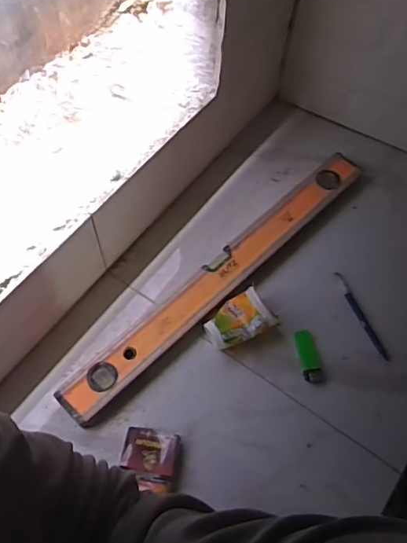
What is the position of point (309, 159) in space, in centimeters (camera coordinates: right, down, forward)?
(18.4, -19.3, 87.5)

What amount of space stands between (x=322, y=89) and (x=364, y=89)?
0.072 m

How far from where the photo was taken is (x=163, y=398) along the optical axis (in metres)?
0.670

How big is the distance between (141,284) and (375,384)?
36.4 centimetres

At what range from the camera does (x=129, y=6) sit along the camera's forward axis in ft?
7.877

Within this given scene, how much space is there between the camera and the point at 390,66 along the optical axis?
80.4 centimetres

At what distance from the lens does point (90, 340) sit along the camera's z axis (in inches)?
28.17

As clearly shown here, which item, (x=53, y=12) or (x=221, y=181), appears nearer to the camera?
(x=221, y=181)

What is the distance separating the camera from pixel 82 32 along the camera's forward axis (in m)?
2.262

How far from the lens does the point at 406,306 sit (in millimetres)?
722

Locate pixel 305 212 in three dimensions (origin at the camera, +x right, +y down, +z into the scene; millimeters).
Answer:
(158, -91, 784)

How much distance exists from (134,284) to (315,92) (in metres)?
0.466

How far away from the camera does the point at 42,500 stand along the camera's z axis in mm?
300

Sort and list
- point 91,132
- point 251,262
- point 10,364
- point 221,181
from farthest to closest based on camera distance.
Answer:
point 91,132 > point 221,181 > point 251,262 > point 10,364

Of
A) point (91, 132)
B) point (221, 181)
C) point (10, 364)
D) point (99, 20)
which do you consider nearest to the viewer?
point (10, 364)

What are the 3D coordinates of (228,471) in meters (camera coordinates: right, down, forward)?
(0.032, 0.259, 0.641)

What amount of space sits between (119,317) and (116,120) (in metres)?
1.523

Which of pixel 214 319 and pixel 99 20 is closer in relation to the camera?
pixel 214 319

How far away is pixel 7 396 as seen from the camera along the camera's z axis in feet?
2.159

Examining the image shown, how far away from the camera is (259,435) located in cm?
66.4

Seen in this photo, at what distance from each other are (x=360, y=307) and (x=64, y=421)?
452mm

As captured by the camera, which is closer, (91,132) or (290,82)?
(290,82)

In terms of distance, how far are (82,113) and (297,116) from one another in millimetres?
1446
